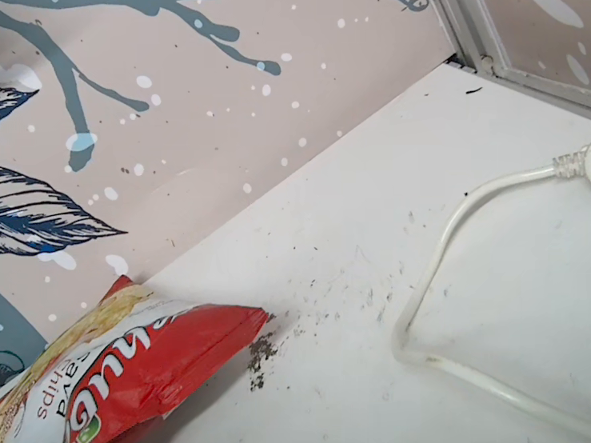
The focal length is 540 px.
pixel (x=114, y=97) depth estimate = 55 cm
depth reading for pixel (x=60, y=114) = 55 cm
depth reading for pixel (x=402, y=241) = 39 cm
